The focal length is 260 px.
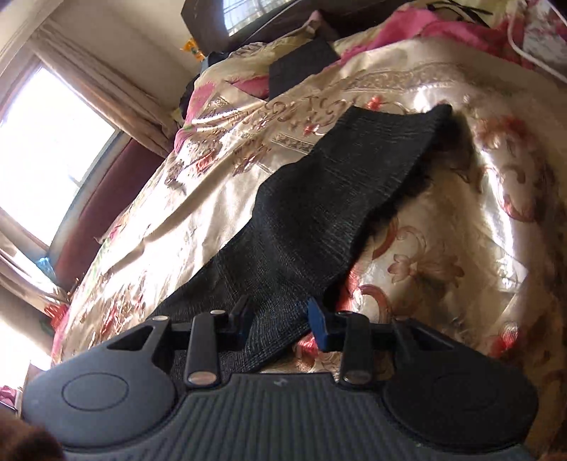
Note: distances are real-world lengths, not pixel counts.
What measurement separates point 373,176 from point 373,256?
0.244 feet

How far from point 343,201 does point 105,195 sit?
7.845 feet

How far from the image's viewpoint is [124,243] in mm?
806

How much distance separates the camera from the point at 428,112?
16.7 cm

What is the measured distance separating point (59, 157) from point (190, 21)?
6.184ft

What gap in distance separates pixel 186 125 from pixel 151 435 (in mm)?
1057

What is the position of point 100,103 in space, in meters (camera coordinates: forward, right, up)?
(1.652, -1.542, 1.168)

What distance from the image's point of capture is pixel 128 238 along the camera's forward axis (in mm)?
803

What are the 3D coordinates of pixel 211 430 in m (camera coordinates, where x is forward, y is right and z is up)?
(0.040, -0.013, -0.037)

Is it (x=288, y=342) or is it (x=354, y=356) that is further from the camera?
(x=288, y=342)

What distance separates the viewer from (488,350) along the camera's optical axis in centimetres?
8.7

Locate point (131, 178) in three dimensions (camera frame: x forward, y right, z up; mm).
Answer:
(1998, -1291, 527)

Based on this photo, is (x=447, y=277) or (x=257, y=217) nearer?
(x=447, y=277)

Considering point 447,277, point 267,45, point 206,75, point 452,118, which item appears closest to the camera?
point 447,277

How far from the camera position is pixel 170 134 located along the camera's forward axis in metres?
2.04

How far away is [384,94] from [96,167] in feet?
8.39

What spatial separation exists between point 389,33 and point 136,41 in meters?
2.54

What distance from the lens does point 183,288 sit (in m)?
0.29

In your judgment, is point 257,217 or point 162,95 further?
point 162,95

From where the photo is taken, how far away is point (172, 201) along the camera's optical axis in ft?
2.19

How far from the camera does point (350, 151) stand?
226 mm

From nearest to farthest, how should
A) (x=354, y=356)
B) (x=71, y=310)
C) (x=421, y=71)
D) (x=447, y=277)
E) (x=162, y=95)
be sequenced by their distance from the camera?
(x=354, y=356) → (x=447, y=277) → (x=421, y=71) → (x=71, y=310) → (x=162, y=95)

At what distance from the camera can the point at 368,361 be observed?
0.06m
